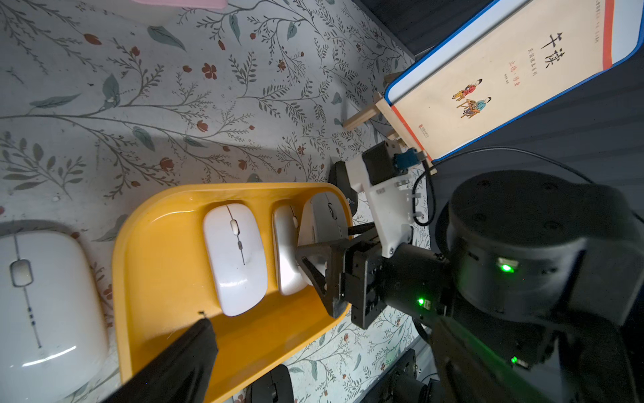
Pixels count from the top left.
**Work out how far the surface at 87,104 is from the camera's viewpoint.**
Depth: 18 cm.

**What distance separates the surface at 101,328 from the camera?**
It's roughly 16 cm from the lens.

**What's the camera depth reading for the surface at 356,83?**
About 44 cm.

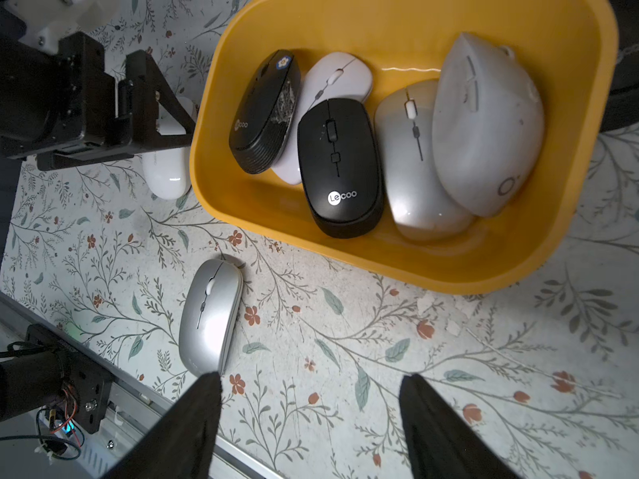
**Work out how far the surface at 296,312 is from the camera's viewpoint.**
Depth: 25 cm.

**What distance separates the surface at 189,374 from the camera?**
It's roughly 29 cm from the lens.

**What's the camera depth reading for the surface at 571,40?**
About 14 cm.

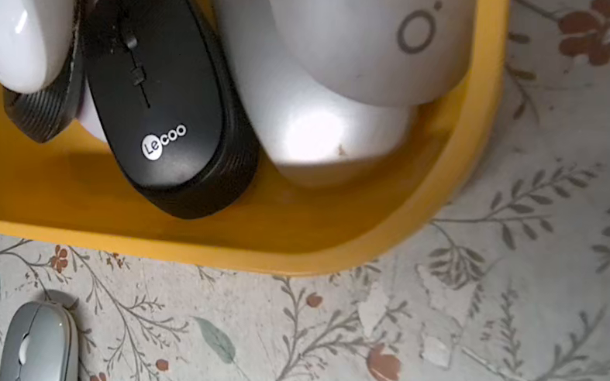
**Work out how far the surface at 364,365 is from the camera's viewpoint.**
Depth: 20 cm.

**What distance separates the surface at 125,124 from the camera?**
It's roughly 21 cm from the lens.

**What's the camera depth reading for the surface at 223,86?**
About 20 cm.

